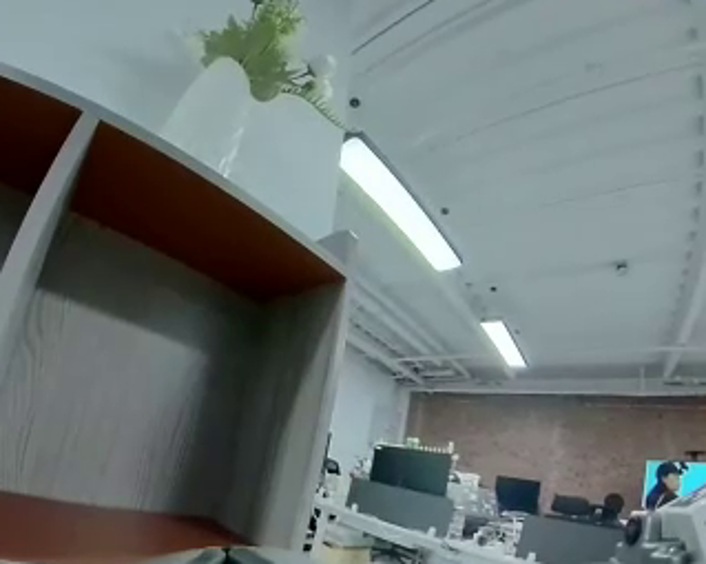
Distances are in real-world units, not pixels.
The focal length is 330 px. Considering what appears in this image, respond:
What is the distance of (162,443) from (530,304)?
3.722m

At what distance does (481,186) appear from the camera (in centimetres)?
233.1

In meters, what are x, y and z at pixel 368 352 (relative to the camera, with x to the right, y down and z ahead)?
(0.221, 0.893, 4.414)

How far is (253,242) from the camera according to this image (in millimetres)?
288

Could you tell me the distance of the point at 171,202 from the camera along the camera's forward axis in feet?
0.801

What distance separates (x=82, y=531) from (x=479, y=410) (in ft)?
17.393

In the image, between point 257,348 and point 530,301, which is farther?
point 530,301

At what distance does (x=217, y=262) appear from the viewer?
0.321 m

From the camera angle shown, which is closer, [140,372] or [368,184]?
[140,372]

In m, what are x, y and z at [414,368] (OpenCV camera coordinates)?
(0.913, 1.180, 4.876)

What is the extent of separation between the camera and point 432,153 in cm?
215.2

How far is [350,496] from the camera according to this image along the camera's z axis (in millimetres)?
2197

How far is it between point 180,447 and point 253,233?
0.725 feet

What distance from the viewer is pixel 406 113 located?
1.934 metres

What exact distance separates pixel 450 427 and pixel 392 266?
2927mm

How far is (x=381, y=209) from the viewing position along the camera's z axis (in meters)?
1.991

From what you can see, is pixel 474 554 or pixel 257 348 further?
pixel 474 554

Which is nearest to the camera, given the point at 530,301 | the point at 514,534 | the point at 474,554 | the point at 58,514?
the point at 58,514

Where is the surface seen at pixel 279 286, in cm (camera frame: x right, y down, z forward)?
(-7.5, 0.3, 35.4)

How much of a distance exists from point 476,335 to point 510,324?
0.384m

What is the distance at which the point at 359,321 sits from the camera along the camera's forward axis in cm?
410.9

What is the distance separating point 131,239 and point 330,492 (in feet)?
8.859

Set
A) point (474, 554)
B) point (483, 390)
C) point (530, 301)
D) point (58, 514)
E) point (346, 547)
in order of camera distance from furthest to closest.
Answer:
point (483, 390), point (530, 301), point (346, 547), point (474, 554), point (58, 514)
